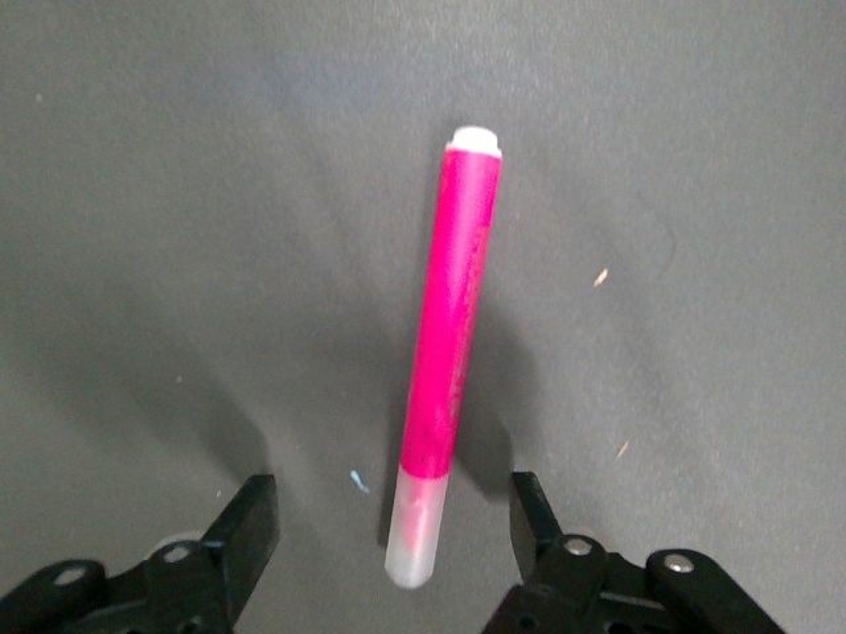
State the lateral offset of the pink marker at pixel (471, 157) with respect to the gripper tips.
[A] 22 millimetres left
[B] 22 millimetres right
[B]
